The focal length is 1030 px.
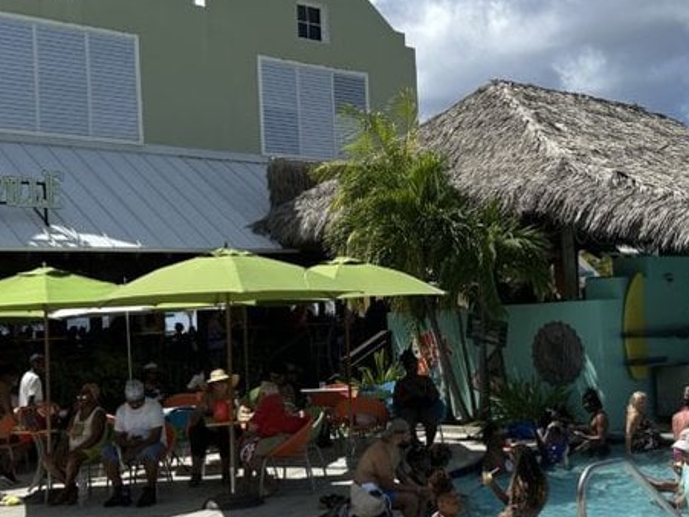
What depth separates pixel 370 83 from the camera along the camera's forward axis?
23.6 meters

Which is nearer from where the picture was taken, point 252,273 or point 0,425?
point 252,273

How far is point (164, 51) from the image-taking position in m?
20.2

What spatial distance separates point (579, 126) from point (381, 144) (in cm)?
427

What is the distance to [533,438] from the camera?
13433 millimetres

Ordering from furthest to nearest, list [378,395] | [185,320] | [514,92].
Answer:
[185,320] → [514,92] → [378,395]

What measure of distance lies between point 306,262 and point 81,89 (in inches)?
209

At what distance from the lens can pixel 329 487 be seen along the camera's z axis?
11.0 m

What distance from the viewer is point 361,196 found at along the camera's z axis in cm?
1575

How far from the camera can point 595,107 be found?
20712mm

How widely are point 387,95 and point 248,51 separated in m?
3.78

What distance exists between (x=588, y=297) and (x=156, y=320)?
9.72 meters

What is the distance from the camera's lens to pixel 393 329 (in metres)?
18.4

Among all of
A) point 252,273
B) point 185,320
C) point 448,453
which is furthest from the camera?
point 185,320

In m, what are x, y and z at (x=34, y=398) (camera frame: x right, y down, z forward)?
(-3.73, 1.68, 12.58)

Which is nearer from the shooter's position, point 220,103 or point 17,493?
point 17,493

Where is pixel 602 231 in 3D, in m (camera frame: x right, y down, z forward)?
(3.89, -0.40, 15.25)

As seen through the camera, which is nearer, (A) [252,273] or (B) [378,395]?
(A) [252,273]

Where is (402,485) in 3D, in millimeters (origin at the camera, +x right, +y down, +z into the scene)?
(544, 2095, 9488)

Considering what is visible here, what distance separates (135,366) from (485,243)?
5.71 metres

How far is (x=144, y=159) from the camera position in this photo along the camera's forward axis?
19.4 m

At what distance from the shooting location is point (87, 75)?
62.5ft

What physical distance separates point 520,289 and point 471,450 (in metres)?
3.97
